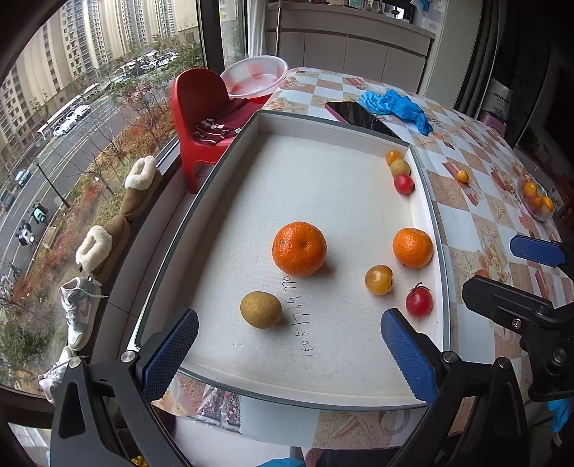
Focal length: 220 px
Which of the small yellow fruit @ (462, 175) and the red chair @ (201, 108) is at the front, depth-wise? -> The small yellow fruit is closer to the camera.
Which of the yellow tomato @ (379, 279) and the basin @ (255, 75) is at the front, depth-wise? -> The yellow tomato is closer to the camera.
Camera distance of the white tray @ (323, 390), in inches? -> 5.1 in or so.
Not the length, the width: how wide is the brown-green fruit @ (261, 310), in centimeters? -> Somewhere near 2.7 cm.
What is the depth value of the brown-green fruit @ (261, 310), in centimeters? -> About 13.3 cm.
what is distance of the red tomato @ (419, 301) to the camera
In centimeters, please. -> It's 14.7 cm away.
